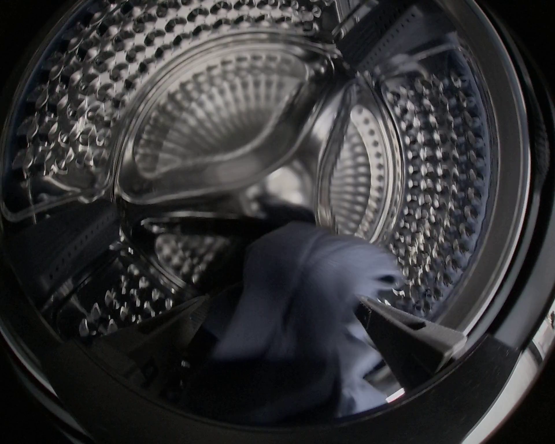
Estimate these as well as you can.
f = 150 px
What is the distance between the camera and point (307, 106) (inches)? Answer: 6.7 in
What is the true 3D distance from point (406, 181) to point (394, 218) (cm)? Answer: 7.8 cm
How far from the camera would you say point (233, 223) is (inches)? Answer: 7.9 in
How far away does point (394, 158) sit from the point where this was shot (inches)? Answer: 9.3 in
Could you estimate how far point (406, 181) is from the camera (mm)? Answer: 229 mm
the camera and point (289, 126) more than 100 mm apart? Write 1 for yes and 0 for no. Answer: 1
